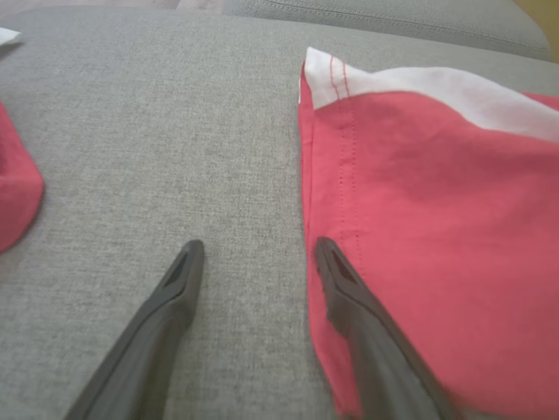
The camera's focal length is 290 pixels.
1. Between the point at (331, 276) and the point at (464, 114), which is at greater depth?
The point at (464, 114)
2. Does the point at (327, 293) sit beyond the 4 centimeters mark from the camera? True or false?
True
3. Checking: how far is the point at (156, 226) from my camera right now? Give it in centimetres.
10.4 centimeters
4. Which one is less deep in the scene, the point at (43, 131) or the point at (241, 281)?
The point at (241, 281)
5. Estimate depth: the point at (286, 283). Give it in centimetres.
9.8 centimeters
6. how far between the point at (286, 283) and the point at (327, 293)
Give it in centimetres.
1.7 centimeters
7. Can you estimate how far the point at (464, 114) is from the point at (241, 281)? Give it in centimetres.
12.1 centimeters
